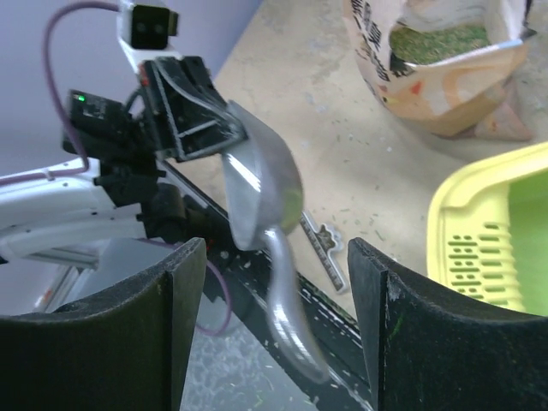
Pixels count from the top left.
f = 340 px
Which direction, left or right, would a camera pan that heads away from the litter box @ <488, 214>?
left
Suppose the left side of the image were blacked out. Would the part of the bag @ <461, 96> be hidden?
no
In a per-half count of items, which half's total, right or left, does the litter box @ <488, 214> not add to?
left
